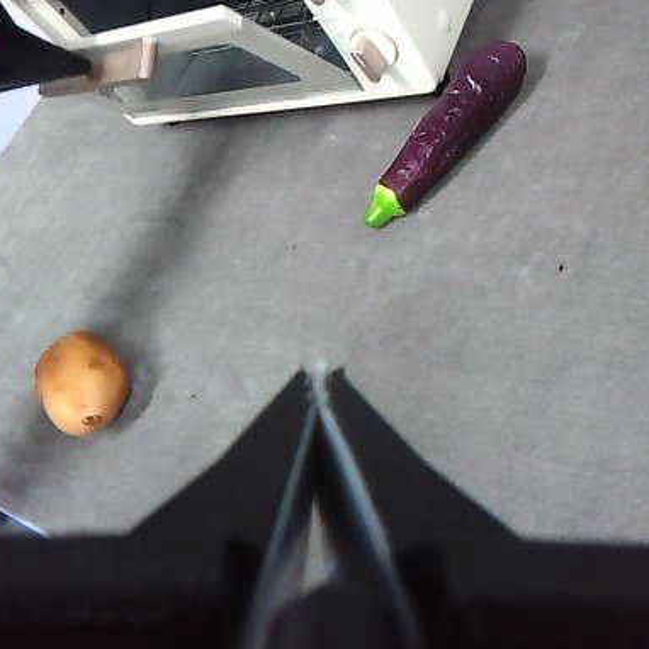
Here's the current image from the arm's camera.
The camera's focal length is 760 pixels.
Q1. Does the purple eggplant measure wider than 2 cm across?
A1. yes

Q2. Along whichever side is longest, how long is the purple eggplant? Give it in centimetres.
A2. I'd say 16.3 cm.

